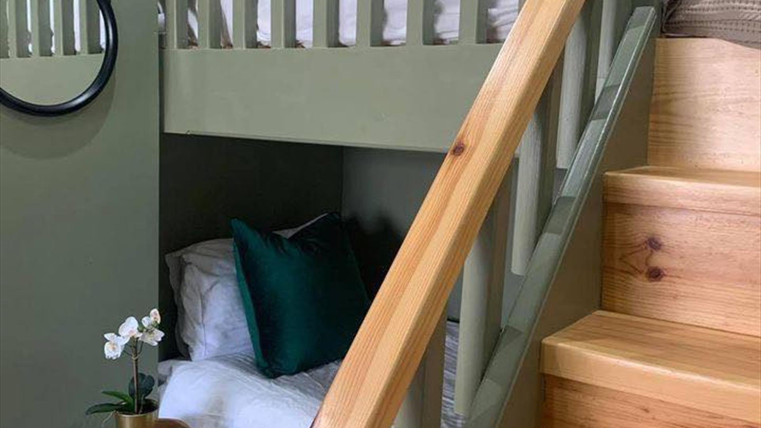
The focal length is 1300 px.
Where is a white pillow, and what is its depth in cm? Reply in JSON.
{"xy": [210, 299], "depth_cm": 394.3}
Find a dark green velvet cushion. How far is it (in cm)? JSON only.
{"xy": [300, 294], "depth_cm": 393.3}
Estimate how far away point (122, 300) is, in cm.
357.1
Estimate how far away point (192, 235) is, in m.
4.119
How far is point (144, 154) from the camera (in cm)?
353.2
